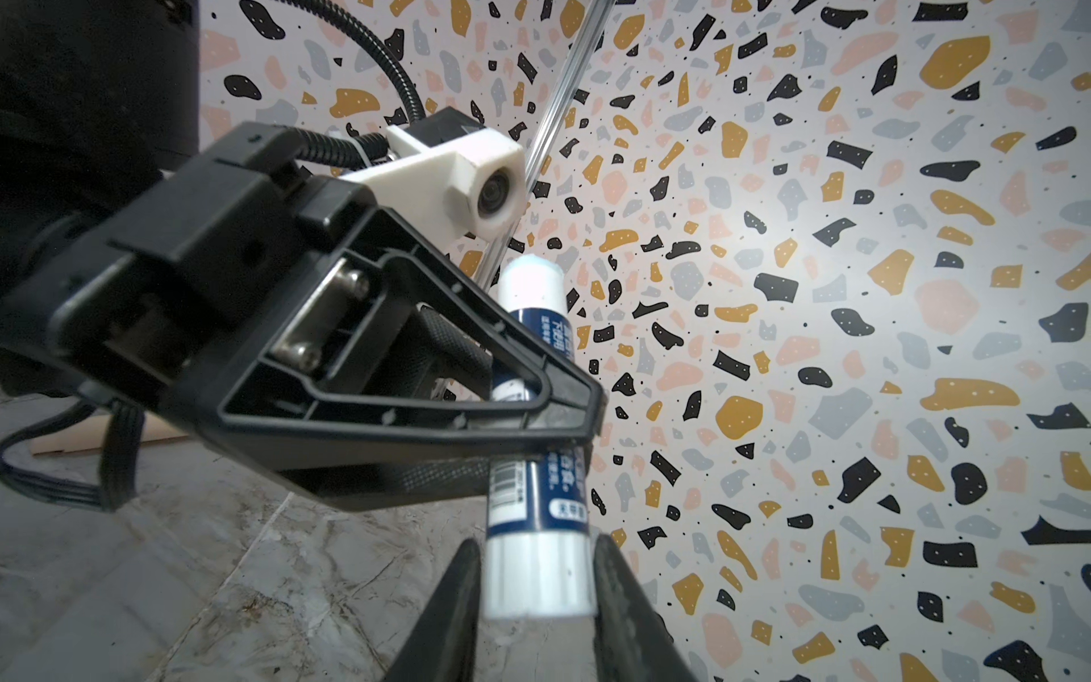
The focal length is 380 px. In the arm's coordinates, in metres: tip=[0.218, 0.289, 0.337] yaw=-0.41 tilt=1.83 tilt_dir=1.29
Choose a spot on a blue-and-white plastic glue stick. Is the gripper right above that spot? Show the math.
Blue-and-white plastic glue stick: pixel (534, 502)
Spot straight below the gripper: (532, 556)
Error right in the image ~ -0.007 m
Error up in the image ~ -0.006 m, ignoring height (the point only appears above the landing spot because of the viewpoint)
Image right, in the arm's axes = (cos(yaw), sin(yaw)) = (cos(-0.41), sin(-0.41)) = (0.917, -0.399)
Image up, in the arm's axes = (-sin(yaw), cos(yaw)) = (0.399, 0.917)
Move = error right * image right + error up * image up = -0.007 * (0.917, -0.399) + (-0.006) * (0.399, 0.917) = (-0.009, -0.003) m
Goal = tip + move = (0.218, 0.289) + (-0.009, -0.003) = (0.209, 0.286) m
Length of the move = sqrt((-0.009)**2 + (-0.003)**2) = 0.009 m
Lined up (within 0.02 m)? 0.009 < 0.02, so yes
